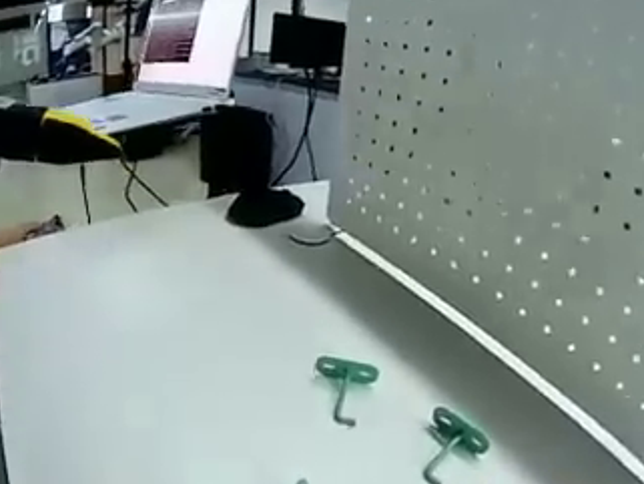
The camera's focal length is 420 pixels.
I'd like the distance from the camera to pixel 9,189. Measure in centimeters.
267.8 cm
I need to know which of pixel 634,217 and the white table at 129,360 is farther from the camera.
The white table at 129,360
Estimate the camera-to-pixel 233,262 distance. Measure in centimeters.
42.9 cm
